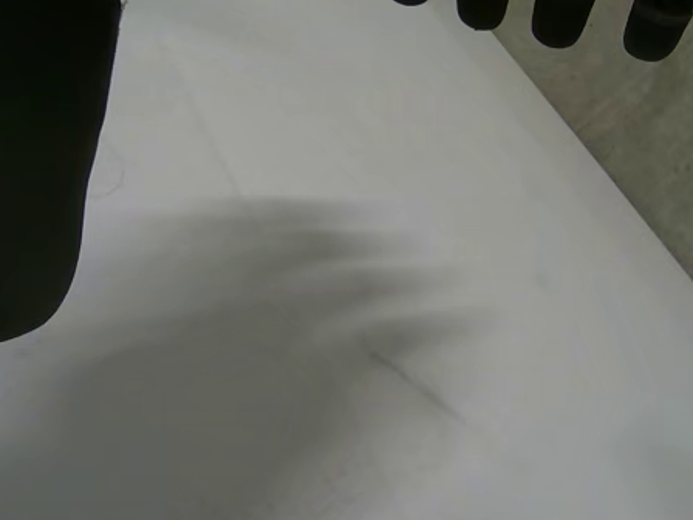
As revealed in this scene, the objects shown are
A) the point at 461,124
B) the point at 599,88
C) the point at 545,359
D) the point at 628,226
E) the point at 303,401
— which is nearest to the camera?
the point at 303,401

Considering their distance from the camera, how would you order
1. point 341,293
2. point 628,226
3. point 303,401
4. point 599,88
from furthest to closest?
1. point 599,88
2. point 628,226
3. point 341,293
4. point 303,401

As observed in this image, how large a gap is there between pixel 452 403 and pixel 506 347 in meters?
0.063

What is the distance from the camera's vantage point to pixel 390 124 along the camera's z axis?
36.6 centimetres

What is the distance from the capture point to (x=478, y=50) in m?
0.648

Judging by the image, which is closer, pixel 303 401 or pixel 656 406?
pixel 303 401

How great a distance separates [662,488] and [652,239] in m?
0.378

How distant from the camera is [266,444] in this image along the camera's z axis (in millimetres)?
170

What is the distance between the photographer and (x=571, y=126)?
69.7 centimetres

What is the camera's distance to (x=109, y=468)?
140mm

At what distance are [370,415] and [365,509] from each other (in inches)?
1.32

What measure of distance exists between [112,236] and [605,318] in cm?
31.6

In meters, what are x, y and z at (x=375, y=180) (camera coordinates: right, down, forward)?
(0.015, -0.040, 0.308)

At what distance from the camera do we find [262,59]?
0.315 m

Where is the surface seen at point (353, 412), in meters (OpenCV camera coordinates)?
(0.002, 0.050, 0.198)

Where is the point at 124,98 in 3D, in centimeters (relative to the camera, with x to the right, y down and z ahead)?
(-8.2, -6.0, 22.7)

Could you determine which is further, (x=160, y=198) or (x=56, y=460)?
(x=160, y=198)

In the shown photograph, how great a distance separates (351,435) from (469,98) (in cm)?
37.8

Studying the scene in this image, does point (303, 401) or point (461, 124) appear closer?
point (303, 401)

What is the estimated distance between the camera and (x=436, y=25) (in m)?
0.594

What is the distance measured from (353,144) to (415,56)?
0.198 m

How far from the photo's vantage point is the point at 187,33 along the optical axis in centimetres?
28.5

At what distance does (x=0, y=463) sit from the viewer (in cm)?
12.7
